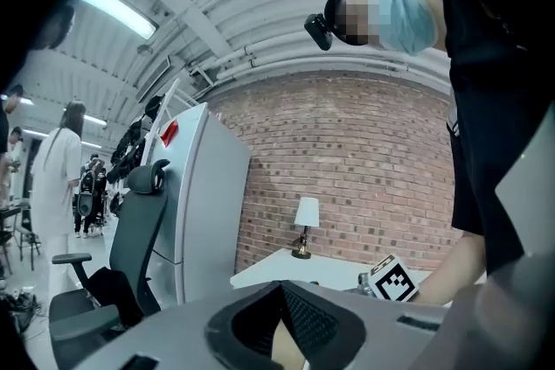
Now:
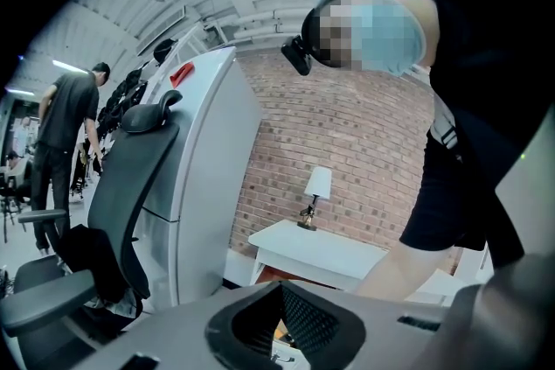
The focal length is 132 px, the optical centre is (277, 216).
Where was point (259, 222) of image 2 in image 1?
[259, 252]
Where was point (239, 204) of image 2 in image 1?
[239, 237]
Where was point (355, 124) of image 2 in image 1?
[338, 144]
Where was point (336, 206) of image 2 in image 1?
[329, 231]
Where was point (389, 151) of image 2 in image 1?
[378, 164]
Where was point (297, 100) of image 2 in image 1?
[281, 132]
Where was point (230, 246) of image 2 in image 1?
[235, 275]
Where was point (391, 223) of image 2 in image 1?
[392, 239]
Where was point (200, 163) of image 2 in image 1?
[195, 212]
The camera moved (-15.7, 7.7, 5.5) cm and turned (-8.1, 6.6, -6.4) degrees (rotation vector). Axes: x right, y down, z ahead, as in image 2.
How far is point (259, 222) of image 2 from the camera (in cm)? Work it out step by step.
Same point in image 1: (259, 252)
Lens distortion: small
Without the rotation = (259, 252) rotated by (8.1, -6.6, 6.4) degrees = (241, 230)
Shift in x = 241 − 259 = -18 px
Pixels from centre = 241 − 277 = -36 px
Depth = (focal length × move right − pixels from centre × move ahead) / shift = (132 × (-15.7) − (-36) × 5.5) / (-18) = (-2072.4 − (-198)) / (-18) = -1874.4 / (-18) = 104.1 cm
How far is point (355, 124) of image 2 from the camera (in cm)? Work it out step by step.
Same point in image 1: (338, 144)
Lens distortion: too large to triangulate
Estimated depth ≈ 80.4 cm
